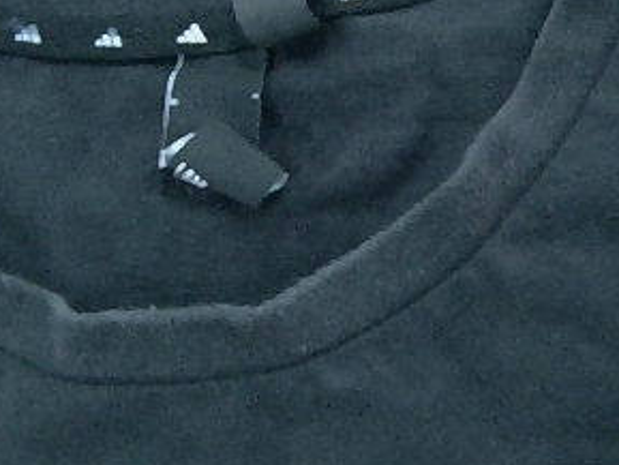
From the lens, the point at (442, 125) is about 0.209 m away.
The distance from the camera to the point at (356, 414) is 0.202 m.
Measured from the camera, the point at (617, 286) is 0.194 m away.
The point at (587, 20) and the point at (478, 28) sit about 0.023 m from each other.
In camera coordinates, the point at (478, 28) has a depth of 0.209 m.
